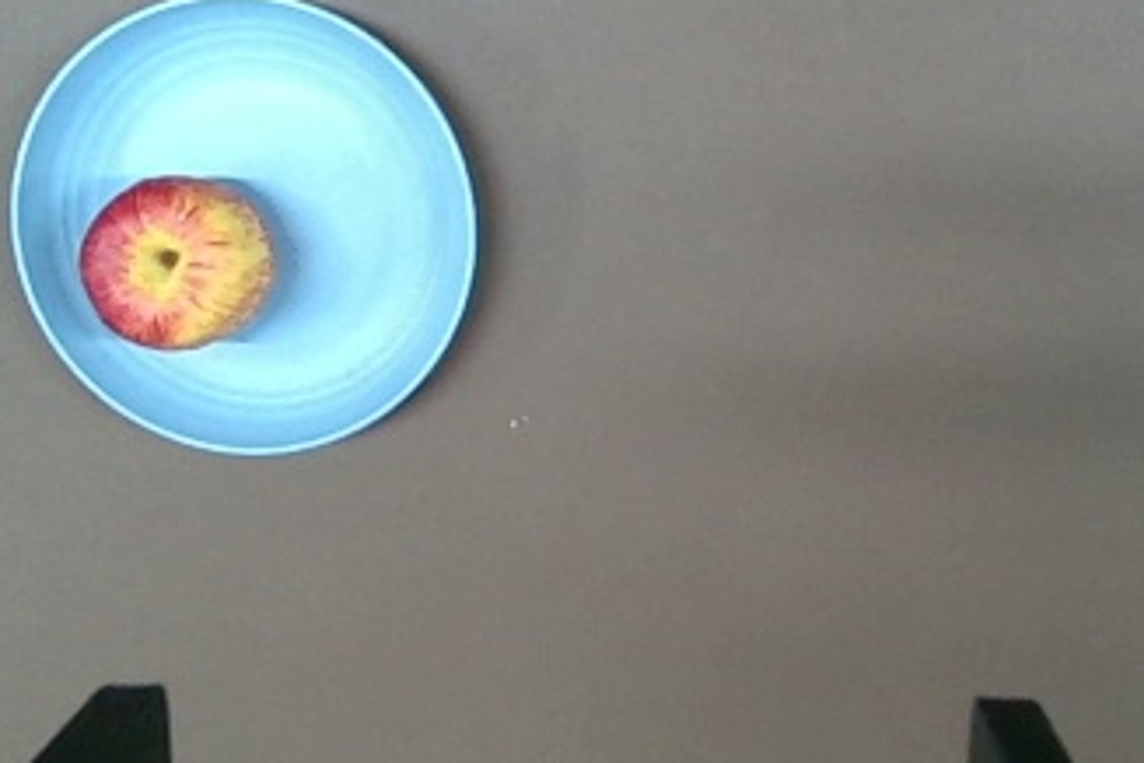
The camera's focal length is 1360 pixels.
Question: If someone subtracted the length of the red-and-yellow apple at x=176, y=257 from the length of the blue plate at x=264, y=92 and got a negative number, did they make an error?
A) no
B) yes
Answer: B) yes

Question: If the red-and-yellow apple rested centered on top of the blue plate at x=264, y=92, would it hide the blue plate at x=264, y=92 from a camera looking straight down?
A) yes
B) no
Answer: B) no

